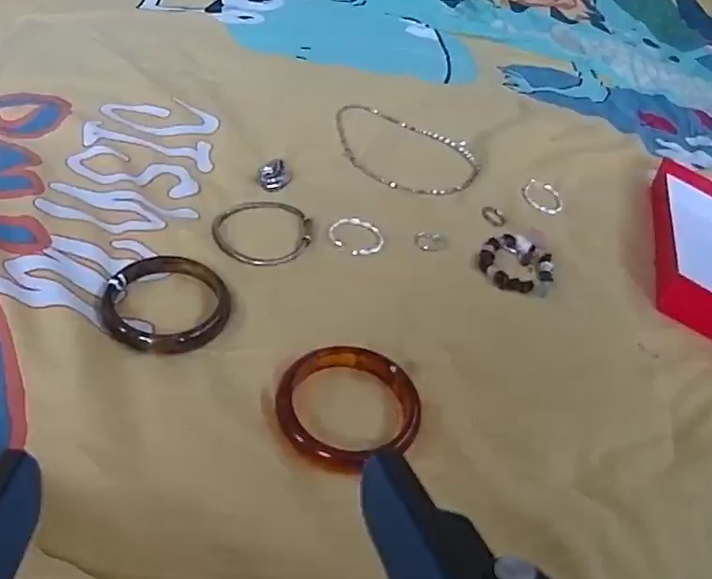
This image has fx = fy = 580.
Checking: how far is the spot at (x=578, y=347) from my camera right now? -> It's 0.370 metres away.
Checking: how far is the spot at (x=523, y=18) from my camera right now? -> It's 0.901 metres away.
Checking: how far is the spot at (x=502, y=140) from my camera right now? -> It's 0.552 metres away.
Checking: how far is the spot at (x=649, y=91) from my camera right now? -> It's 0.765 metres away.
Checking: how far is the spot at (x=128, y=371) from my camera right now? -> It's 0.286 metres away.
Checking: how far is the spot at (x=5, y=528) from my camera right now? -> It's 0.078 metres away.
